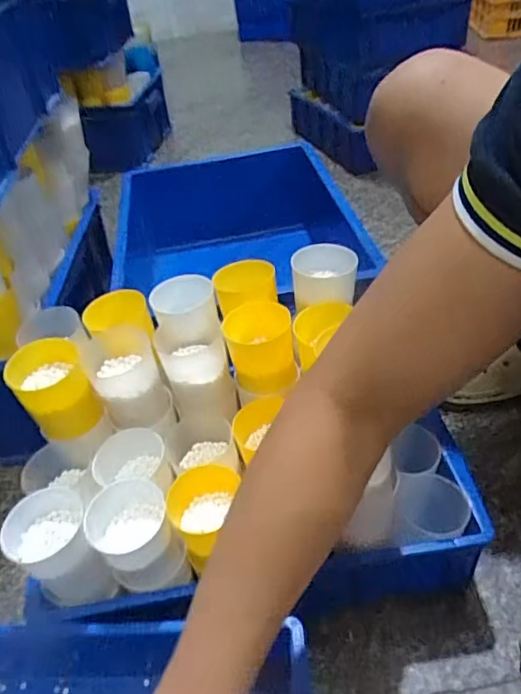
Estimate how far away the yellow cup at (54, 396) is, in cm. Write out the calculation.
Endpoints: (30, 342), (73, 440)
Real size ≈ 9.8 cm
Size in the image = √((73 - 30)² + (440 - 342)²) = 107 px
Focal length ≈ 540 px
Distance from the camera = focal length · real size / size in the image = 540 · 9.8 / 107 = 49.5 cm
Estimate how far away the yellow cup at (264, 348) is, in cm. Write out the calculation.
Endpoints: (260, 299), (260, 395)
Real size ≈ 9.3 cm
Size in the image = 395 - 299 = 96 px
Distance from the camera = focal length · real size / size in the image = 540 · 9.3 / 96 = 52.3 cm
